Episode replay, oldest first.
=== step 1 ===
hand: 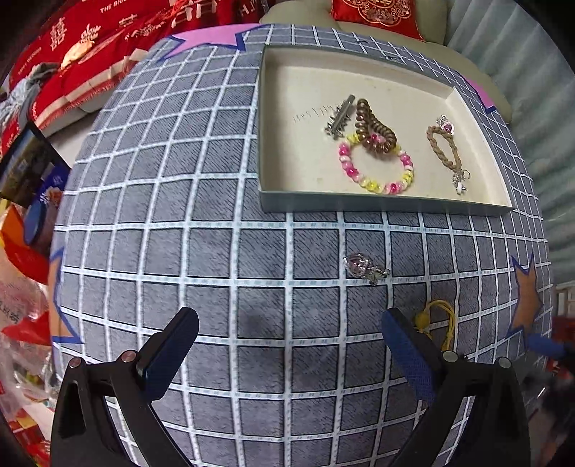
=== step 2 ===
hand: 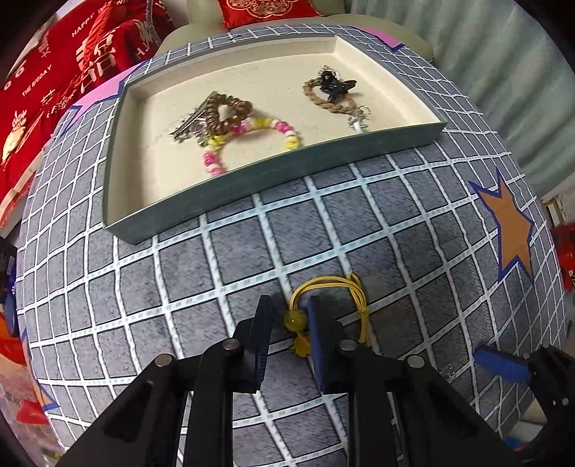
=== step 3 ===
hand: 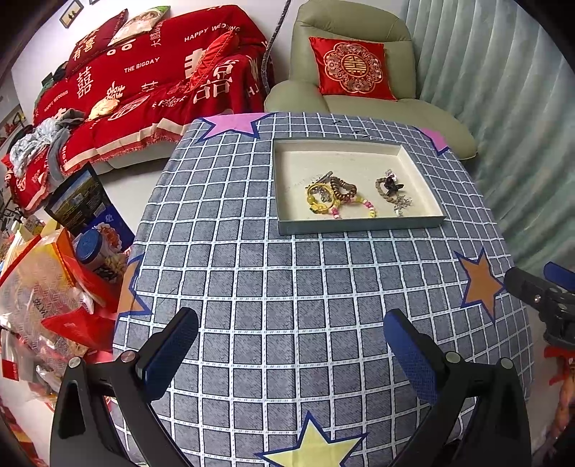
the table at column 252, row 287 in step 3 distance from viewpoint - 28.2 cm.
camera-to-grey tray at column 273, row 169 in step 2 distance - 13.0 cm.
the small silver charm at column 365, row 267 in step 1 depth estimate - 15.9 cm.
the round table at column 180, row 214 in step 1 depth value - 15.9 cm.
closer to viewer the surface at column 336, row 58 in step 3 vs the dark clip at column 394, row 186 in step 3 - The dark clip at column 394, row 186 in step 3.
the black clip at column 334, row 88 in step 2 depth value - 17.1 cm.
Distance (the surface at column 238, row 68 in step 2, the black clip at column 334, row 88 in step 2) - 12.8 cm.
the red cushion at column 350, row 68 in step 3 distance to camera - 79.8 cm.
